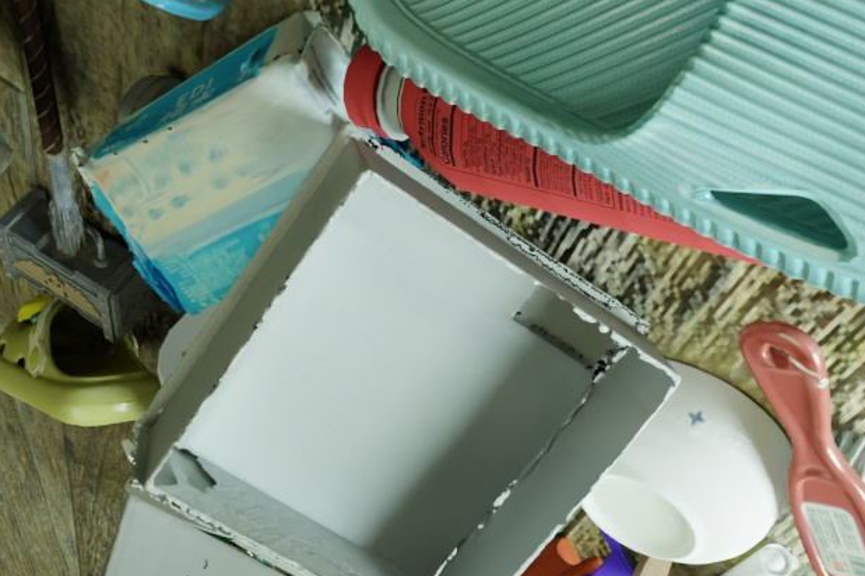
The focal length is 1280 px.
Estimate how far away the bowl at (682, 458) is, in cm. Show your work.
Edge pixels: (749, 397), (647, 556)
True size ≈ 8.6 cm
Size in the image = √((749 − 647)² + (556 − 397)²) = 189 px
Distance from the camera = focal length × true size / size in the image = 1280 × 8.6 / 189 = 58.2 cm
